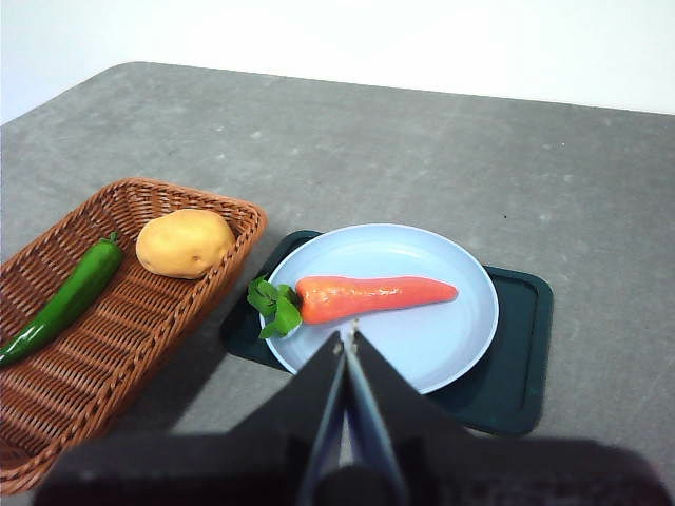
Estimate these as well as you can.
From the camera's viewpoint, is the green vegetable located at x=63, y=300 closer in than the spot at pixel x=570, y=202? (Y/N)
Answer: Y
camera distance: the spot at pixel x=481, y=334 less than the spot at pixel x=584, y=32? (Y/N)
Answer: Y
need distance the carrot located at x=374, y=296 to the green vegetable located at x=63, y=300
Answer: 26.3 cm
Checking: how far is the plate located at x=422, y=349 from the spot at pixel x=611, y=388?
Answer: 14.1 cm
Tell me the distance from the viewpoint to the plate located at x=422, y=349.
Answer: 38.5 cm
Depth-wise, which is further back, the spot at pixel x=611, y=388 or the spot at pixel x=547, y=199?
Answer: The spot at pixel x=547, y=199
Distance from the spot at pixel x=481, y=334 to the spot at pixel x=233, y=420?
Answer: 20.1 cm
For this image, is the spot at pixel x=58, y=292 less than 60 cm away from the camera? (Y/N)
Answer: Y
